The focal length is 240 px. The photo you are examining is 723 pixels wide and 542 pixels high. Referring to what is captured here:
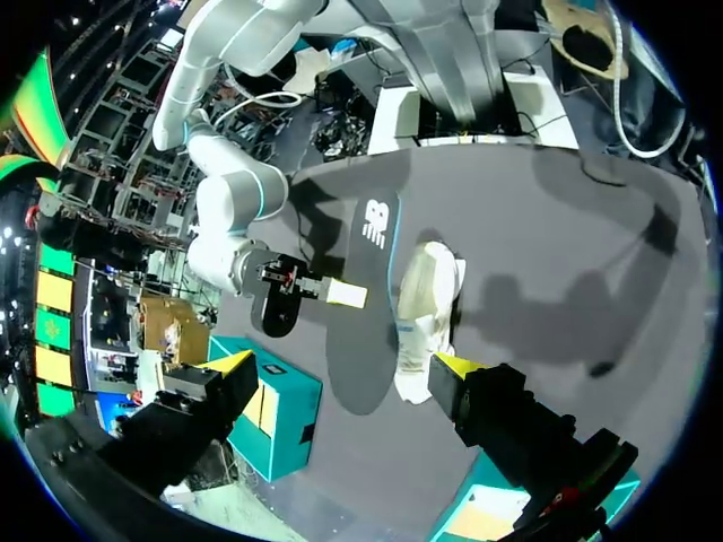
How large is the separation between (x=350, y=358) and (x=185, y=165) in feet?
8.125

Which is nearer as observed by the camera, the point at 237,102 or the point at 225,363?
the point at 225,363

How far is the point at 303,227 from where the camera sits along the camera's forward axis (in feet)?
2.258

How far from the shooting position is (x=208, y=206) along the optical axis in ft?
1.124

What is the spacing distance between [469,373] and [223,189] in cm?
39.8

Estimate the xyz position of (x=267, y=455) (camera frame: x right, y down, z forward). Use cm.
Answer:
(-24.2, 52.4, 49.1)

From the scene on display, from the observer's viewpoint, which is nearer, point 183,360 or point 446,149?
point 446,149

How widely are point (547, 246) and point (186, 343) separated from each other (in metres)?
3.061

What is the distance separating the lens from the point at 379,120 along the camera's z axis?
91.3cm

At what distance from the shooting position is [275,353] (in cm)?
65.4

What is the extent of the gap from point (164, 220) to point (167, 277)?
1829 millimetres

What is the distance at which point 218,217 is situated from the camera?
348 millimetres

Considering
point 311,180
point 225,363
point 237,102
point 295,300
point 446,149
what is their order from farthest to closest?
point 237,102 > point 311,180 > point 446,149 > point 295,300 > point 225,363

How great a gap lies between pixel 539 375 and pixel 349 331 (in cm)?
35.2

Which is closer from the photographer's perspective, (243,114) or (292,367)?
(292,367)

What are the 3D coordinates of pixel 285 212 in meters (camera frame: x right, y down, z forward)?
(-0.224, -0.189, 0.756)

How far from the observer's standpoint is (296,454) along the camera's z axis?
470mm

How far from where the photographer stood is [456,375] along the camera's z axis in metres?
0.079

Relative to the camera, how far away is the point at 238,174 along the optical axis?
36.3 cm

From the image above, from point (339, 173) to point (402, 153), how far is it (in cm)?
19.8

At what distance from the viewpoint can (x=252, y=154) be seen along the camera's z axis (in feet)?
8.046

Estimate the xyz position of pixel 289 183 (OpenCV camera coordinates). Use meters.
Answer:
(-0.222, -0.304, 0.783)

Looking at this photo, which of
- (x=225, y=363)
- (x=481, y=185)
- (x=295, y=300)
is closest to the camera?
(x=225, y=363)
